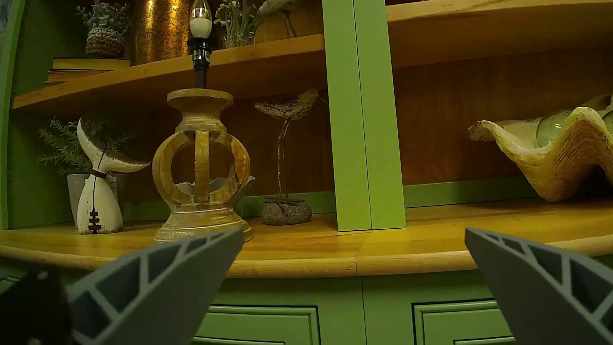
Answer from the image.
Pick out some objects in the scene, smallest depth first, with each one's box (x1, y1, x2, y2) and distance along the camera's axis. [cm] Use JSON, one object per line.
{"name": "wooden lamp base", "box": [153, 88, 253, 243], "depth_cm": 43.5}
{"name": "green glass ball", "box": [536, 109, 572, 148], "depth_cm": 56.4}
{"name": "white whale tail figurine", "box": [76, 119, 150, 234], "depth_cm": 58.6}
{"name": "bird figurine", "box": [255, 89, 326, 224], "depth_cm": 60.1}
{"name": "potted green plant", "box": [37, 118, 133, 219], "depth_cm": 64.3}
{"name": "book", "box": [52, 58, 130, 72], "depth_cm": 71.0}

